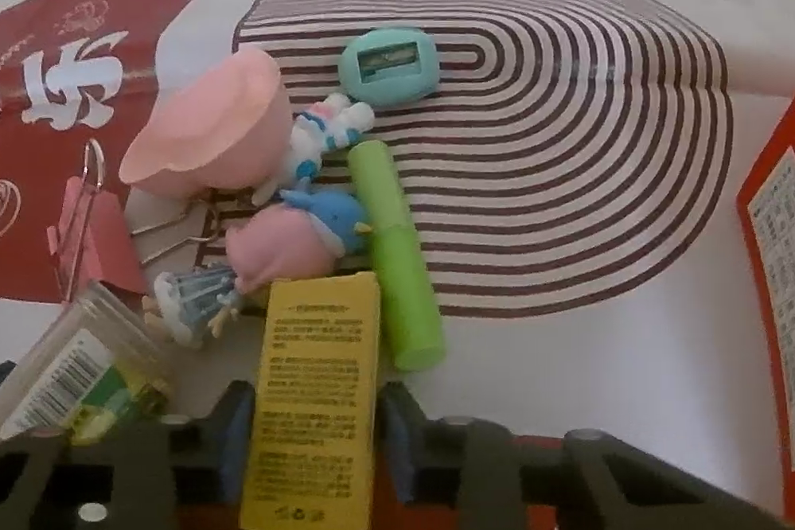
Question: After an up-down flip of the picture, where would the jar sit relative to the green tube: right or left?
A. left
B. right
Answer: A.

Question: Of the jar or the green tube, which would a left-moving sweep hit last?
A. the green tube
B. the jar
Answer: B.

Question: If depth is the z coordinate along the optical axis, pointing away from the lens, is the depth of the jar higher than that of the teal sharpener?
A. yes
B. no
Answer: B.

